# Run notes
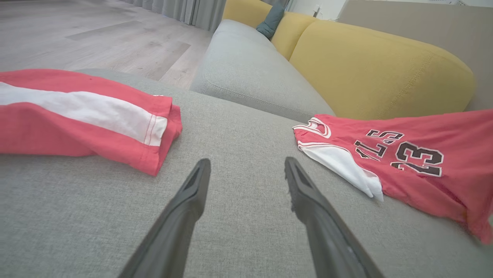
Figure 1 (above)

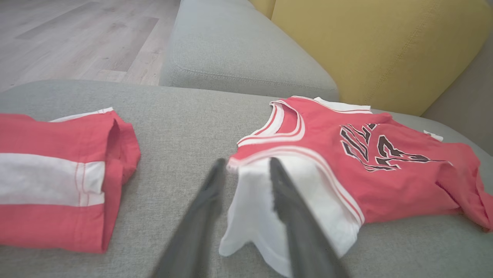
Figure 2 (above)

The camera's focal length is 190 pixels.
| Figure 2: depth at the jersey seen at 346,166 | 202 millimeters |
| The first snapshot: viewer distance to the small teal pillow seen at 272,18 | 2093 millimeters |
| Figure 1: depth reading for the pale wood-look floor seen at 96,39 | 1366 millimeters |
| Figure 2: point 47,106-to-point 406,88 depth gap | 320 millimeters |
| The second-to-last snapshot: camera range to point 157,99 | 229 millimeters |
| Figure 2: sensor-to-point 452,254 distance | 194 millimeters |
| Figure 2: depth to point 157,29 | 1617 millimeters |
